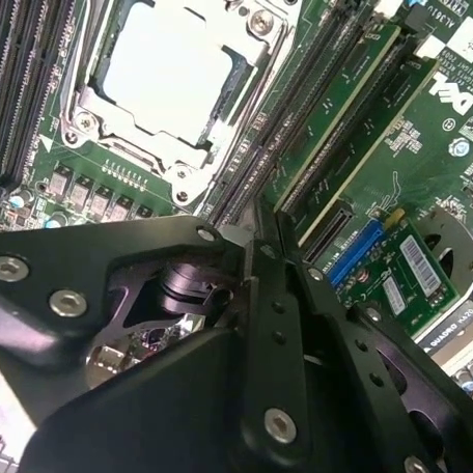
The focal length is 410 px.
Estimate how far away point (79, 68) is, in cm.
16.7
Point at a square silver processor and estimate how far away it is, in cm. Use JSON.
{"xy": [175, 87], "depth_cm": 16.4}
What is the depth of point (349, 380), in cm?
8.4
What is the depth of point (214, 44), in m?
0.16
